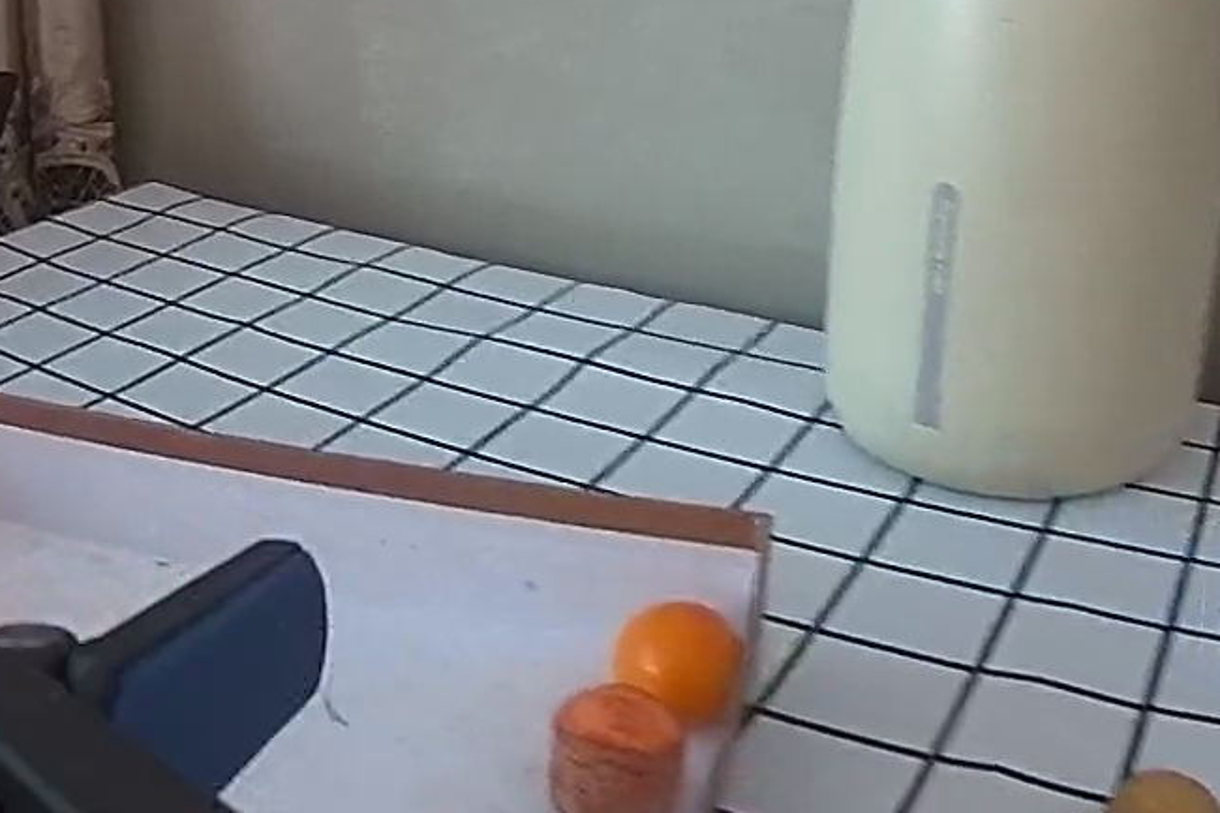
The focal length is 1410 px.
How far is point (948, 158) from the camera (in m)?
0.43
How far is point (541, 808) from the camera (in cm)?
30.4
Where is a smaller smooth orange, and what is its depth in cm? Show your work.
Location: (674, 650)
Edges: (628, 621), (738, 690)
Span in the image = sqrt((738 - 628)**2 + (690 - 621)**2) = 130 px
True span ~ 3.2 cm
Distance = focal length * true span / span in the image = 1410 * 3.2 / 130 = 34.7 cm
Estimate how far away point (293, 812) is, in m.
0.29
